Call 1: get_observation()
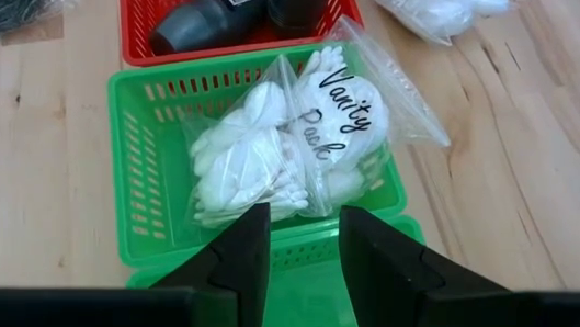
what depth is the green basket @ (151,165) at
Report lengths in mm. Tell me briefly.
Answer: 229 millimetres from the camera.
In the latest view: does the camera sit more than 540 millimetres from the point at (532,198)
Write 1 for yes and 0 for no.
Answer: 0
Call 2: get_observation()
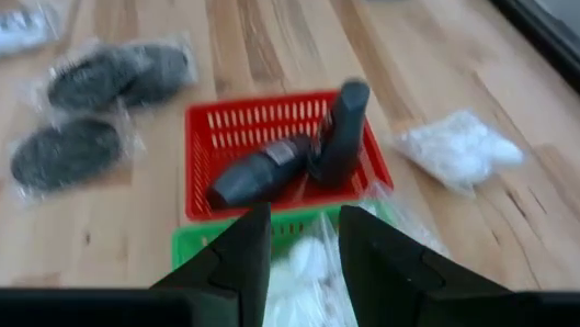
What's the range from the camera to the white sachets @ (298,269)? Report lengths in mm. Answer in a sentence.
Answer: The depth is 232 millimetres.
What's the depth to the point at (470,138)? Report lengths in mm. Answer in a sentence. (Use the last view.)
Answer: I'd estimate 329 millimetres.
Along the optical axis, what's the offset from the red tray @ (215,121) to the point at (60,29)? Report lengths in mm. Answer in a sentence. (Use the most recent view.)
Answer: The point at (60,29) sits 119 millimetres further back.
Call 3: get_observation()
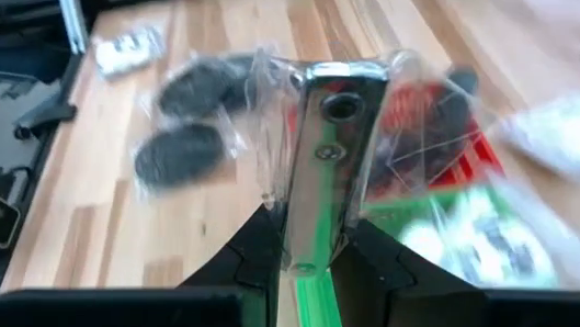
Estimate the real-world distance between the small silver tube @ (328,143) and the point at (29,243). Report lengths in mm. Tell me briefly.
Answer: Best guess: 399 millimetres.
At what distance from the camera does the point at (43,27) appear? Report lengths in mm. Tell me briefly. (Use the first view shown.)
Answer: 271 millimetres from the camera.
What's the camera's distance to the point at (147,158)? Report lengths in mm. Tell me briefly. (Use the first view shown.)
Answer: Maybe 223 millimetres.
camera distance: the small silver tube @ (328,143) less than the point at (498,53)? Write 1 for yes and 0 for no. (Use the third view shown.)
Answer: 1
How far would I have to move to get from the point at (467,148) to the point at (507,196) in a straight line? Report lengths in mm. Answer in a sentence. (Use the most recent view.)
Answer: My estimate is 63 millimetres.
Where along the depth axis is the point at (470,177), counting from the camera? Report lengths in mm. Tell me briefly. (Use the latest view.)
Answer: Looks like 288 millimetres.
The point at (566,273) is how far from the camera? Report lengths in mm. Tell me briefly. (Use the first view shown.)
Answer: About 254 millimetres from the camera.
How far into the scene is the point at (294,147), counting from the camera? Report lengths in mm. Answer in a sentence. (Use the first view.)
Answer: It's about 199 millimetres away.
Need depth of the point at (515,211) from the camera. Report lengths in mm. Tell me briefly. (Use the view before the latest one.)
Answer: Close to 327 millimetres.
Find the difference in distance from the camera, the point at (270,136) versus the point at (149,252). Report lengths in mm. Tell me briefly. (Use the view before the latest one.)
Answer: 57 millimetres more distance.
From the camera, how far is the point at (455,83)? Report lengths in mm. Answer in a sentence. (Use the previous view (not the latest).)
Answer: It's about 418 millimetres away.
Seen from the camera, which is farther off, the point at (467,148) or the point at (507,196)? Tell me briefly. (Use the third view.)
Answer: The point at (467,148).
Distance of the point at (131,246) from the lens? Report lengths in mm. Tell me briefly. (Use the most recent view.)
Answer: Maybe 332 millimetres.
